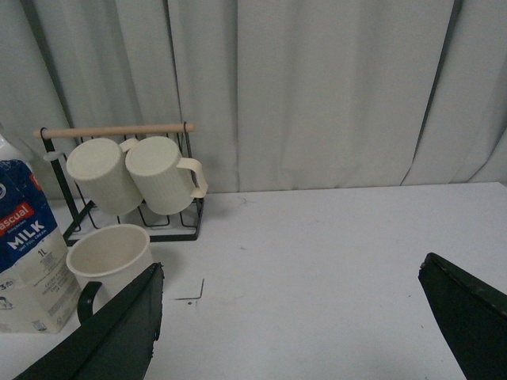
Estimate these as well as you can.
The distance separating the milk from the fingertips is 343 millimetres.
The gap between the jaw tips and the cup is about 390 millimetres.
